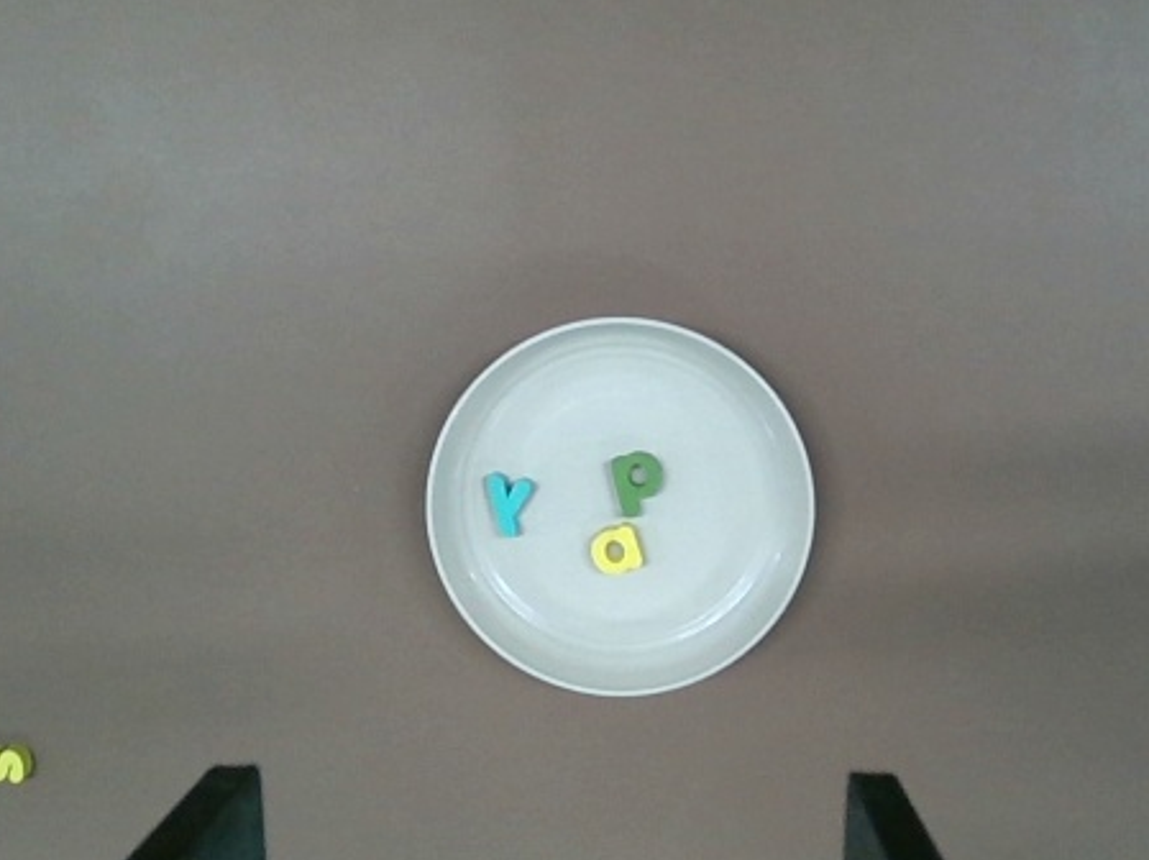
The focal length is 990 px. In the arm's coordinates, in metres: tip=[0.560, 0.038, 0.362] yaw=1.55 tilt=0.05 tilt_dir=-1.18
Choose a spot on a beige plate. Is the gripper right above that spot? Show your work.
Beige plate: pixel (705, 428)
Going straight down, the gripper lands at: (633, 454)
Offset right in the image ≈ 0.038 m
Offset up in the image ≈ 0.014 m
Image right, in the arm's axes = (cos(yaw), sin(yaw)) = (cos(1.55), sin(1.55)) = (0.021, 1.000)
Image up, in the arm's axes = (-sin(yaw), cos(yaw)) = (-1.000, 0.021)
Move = offset right × image right + offset up × image up = 0.038 × (0.021, 1.000) + 0.014 × (-1.000, 0.021) = (-0.013, 0.038) m
Target = tip + move = (0.560, 0.038) + (-0.013, 0.038) = (0.547, 0.076) m
Length of the move = √((-0.013)² + 0.038²) = 0.040 m
Lined up (within 0.02 m)? 0.040 ≥ 0.02, so no
